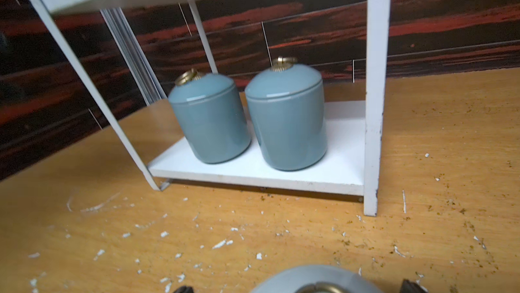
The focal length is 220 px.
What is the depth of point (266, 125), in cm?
20.3
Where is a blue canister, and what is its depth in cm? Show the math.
Pixel: (204, 99)
Edge pixels: (181, 127), (240, 100)
Span in pixels = √((240 - 181)² + (127 - 100)²) = 65 px
True span ≈ 7.2 cm
Depth = focal length × true span / span in pixels = 220 × 7.2 / 65 = 24.4 cm
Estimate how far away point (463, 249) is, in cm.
17.5
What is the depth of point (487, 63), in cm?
47.8
